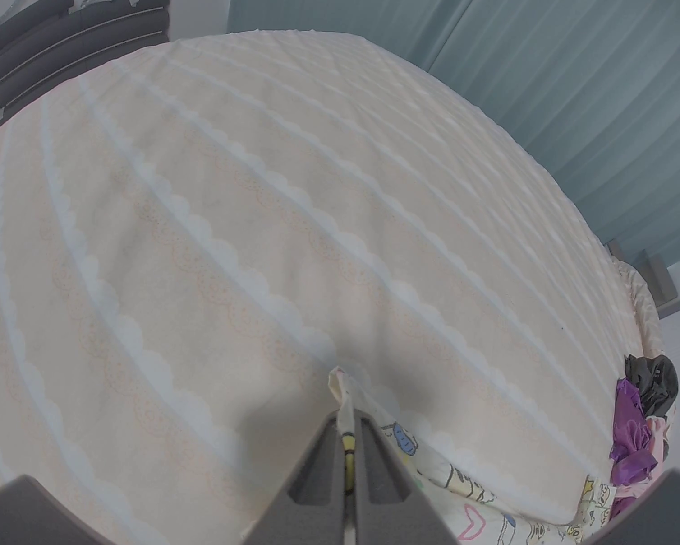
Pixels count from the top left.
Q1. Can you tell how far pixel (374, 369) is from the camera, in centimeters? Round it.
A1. 14cm

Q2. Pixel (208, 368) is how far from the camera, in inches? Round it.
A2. 5in

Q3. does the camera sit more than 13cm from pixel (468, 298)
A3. yes

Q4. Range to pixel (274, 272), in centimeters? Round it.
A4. 15cm

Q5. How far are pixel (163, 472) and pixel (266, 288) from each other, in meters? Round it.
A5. 0.13m

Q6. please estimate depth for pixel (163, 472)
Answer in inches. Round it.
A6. 3in

